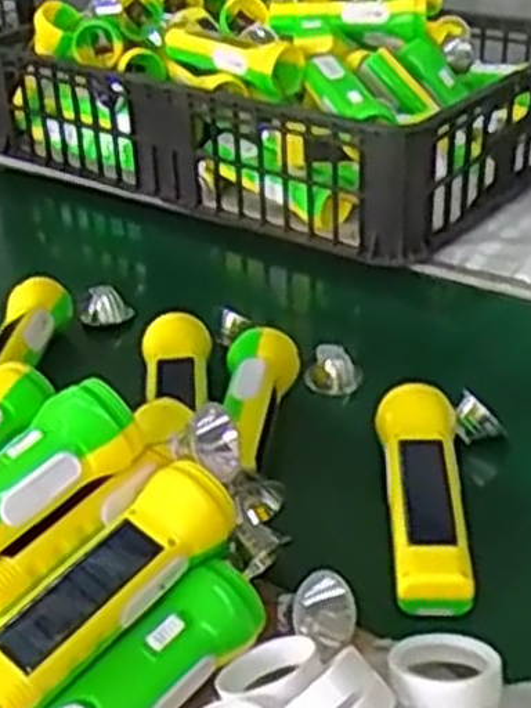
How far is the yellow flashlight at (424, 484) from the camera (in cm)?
65.2
